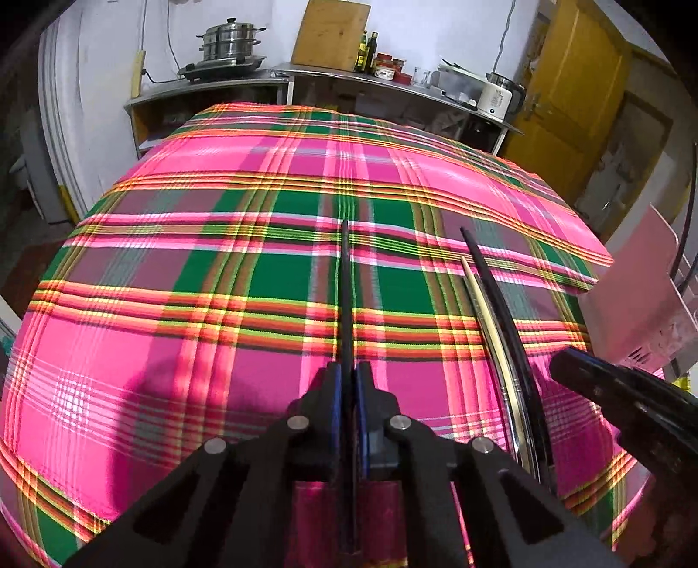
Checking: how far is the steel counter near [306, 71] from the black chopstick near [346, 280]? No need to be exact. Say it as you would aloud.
forty-one inches

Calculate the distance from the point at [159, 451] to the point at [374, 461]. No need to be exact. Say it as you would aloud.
four inches

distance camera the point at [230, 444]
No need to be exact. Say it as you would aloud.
three inches

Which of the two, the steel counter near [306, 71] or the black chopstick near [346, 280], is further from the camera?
the steel counter

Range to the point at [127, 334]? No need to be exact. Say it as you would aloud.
four inches

